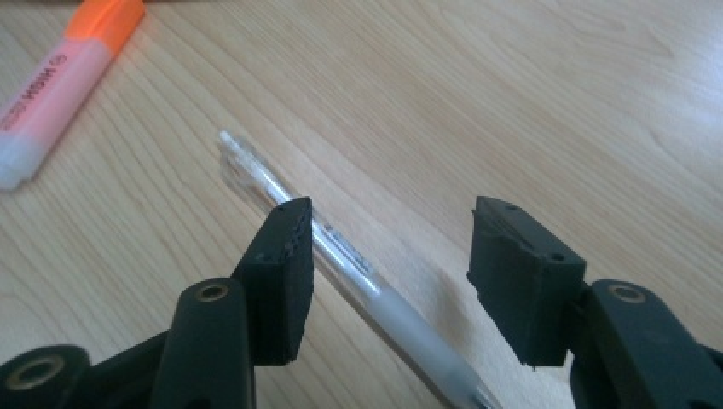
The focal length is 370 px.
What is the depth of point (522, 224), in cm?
8.2
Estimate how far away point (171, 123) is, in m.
0.168
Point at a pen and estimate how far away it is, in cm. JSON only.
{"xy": [249, 176], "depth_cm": 15.3}
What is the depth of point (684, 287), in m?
0.125
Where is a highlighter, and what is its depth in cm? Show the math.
Position in the image: (36, 115)
Endpoints: (34, 69), (81, 101)
Size in pixels = √((81 − 34)² + (101 − 69)²) = 57 px
Actual size ≈ 2.4 cm
Depth = focal length × actual size ÷ size in pixels = 370 × 2.4 ÷ 57 = 15.6 cm
